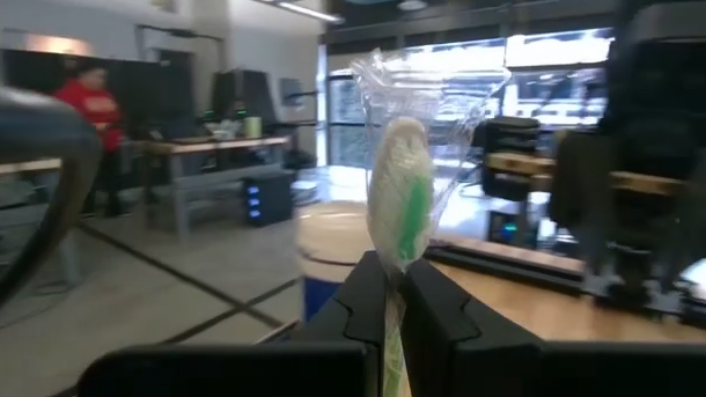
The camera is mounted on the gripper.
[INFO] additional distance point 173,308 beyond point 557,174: 2.13 m
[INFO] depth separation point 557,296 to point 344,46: 4.70 m
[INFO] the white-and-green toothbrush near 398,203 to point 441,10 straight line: 5.16 m
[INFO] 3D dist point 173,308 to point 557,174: 2.56 m
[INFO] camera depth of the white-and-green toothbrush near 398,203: 0.09 m
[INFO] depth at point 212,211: 4.41 m
